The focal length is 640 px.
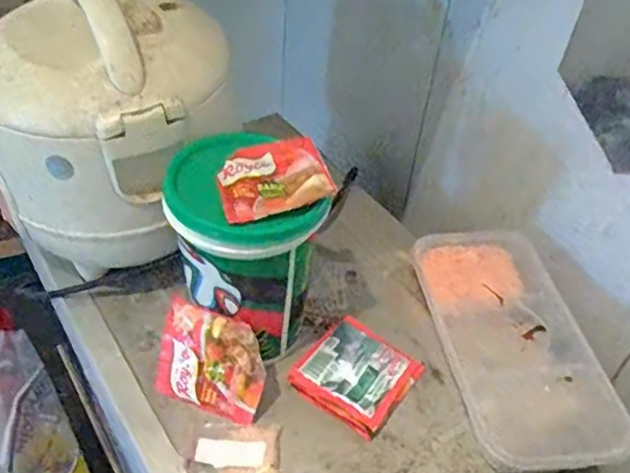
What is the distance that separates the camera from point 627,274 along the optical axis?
545 millimetres

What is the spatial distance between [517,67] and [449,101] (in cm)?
10.6

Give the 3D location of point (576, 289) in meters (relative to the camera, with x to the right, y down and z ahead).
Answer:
(0.240, 0.050, 0.608)

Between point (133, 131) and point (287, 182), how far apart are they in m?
0.112

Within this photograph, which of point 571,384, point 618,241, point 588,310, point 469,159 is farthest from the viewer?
point 469,159

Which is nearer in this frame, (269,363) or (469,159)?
(269,363)

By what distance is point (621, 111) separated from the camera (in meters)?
0.502

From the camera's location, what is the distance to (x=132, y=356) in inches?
19.92

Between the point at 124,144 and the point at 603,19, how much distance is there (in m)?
0.359

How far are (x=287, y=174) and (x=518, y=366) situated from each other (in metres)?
0.229

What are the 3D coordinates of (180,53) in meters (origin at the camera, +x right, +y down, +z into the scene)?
(-0.099, -0.134, 0.468)

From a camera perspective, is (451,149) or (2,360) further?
(451,149)

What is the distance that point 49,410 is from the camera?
584 mm

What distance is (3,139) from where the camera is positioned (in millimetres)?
451

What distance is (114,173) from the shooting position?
0.445 metres

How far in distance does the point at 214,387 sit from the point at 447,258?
23.6cm

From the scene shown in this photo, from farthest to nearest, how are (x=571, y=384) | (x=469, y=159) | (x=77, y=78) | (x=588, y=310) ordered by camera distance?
(x=469, y=159)
(x=588, y=310)
(x=571, y=384)
(x=77, y=78)

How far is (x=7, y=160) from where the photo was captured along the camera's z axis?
45.6 cm

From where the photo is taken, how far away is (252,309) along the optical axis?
44.8 cm

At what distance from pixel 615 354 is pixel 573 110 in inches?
8.48

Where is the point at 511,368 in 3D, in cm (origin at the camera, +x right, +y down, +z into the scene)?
(14.7, 10.0, 49.1)

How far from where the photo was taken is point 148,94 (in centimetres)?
43.4

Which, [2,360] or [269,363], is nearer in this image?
[269,363]
